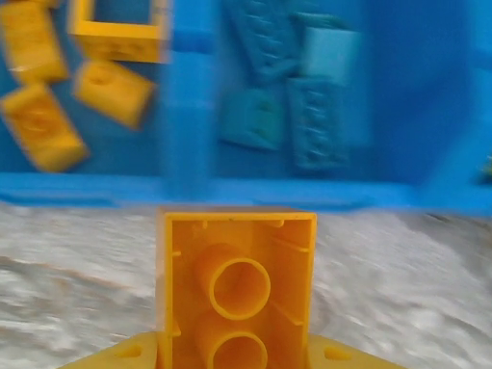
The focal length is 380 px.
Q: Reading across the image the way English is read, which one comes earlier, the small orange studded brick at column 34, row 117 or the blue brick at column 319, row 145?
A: the small orange studded brick
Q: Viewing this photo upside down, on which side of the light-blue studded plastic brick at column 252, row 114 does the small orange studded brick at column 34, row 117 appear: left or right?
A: right
